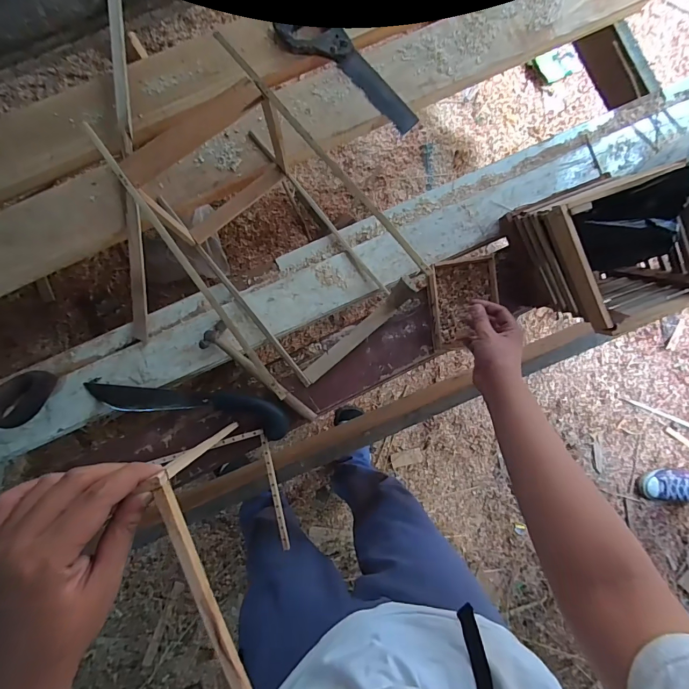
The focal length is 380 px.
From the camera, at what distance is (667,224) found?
485 mm

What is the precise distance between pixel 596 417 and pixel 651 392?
0.224 meters

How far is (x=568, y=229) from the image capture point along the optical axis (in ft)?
1.754

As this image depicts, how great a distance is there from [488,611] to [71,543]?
0.506m

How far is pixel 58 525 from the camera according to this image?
0.781ft

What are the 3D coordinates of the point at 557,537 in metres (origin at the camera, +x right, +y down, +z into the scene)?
(0.210, 0.191, 0.377)

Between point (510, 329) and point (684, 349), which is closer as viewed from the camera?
point (510, 329)

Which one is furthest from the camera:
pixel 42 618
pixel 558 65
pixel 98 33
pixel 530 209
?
pixel 558 65

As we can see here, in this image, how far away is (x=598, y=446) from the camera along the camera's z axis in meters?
1.351

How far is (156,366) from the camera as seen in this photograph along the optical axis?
0.698 metres

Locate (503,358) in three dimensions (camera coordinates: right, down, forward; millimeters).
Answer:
(216, 19, 518)

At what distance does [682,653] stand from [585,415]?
4.175ft

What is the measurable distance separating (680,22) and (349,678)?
2089 mm

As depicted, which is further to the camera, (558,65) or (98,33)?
(558,65)

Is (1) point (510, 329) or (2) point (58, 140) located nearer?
(1) point (510, 329)

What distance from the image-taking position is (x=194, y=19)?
1.224 m

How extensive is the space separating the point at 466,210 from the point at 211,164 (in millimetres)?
477

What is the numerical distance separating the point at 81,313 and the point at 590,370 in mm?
1680

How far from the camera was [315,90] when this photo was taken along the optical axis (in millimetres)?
707

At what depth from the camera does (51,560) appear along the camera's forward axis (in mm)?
224

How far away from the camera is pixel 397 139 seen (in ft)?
3.738

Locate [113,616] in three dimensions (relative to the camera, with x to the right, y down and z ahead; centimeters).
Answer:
(-77.6, 91.3, 127.9)

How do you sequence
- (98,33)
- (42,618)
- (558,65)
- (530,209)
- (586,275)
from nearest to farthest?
(42,618), (586,275), (530,209), (98,33), (558,65)
